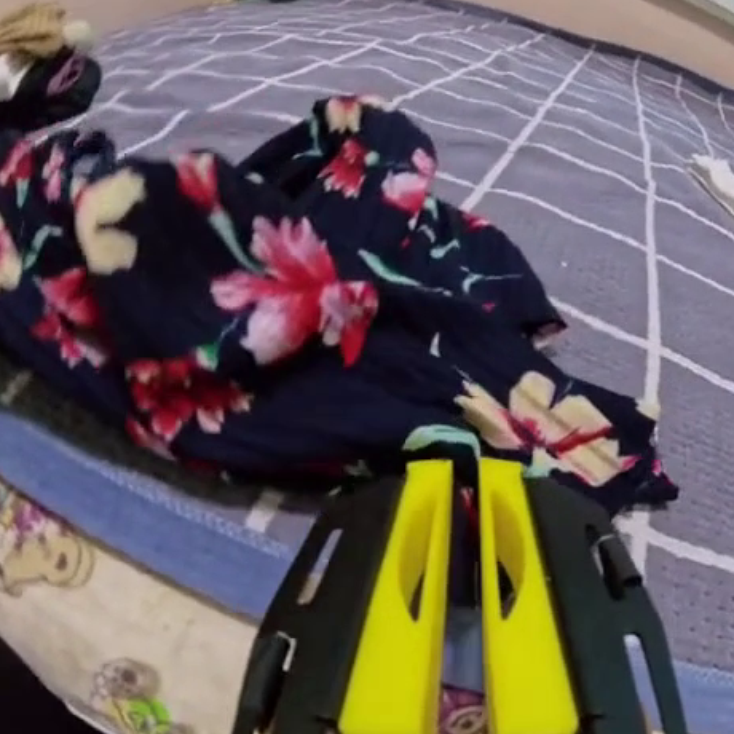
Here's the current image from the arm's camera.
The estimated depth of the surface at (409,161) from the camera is 0.343 m.
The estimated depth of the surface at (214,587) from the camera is 0.202 m.
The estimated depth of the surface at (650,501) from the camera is 0.234 m.
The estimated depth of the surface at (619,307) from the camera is 0.368 m.
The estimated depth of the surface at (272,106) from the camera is 0.622 m.
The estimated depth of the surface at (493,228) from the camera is 0.354 m.
